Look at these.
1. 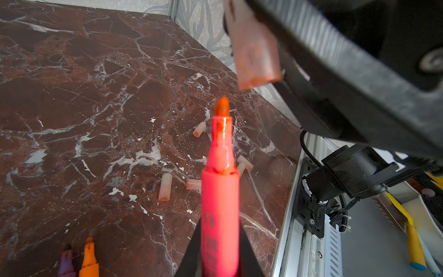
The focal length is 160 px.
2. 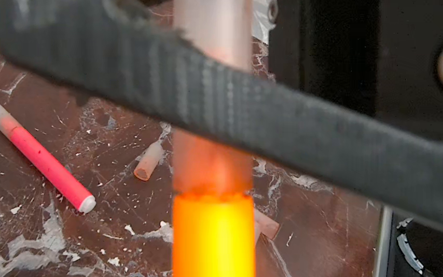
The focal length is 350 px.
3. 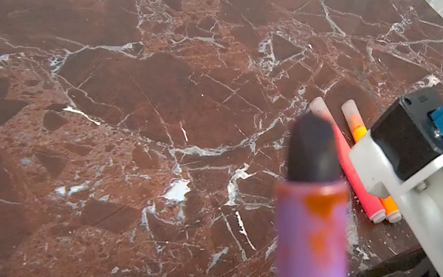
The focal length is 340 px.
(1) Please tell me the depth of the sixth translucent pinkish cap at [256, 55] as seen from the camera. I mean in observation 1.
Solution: ~5 centimeters
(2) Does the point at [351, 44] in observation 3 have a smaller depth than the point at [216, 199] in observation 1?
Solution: no
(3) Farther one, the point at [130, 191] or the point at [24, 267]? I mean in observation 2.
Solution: the point at [130, 191]
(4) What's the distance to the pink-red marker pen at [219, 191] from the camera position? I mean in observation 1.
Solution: ~6 centimeters
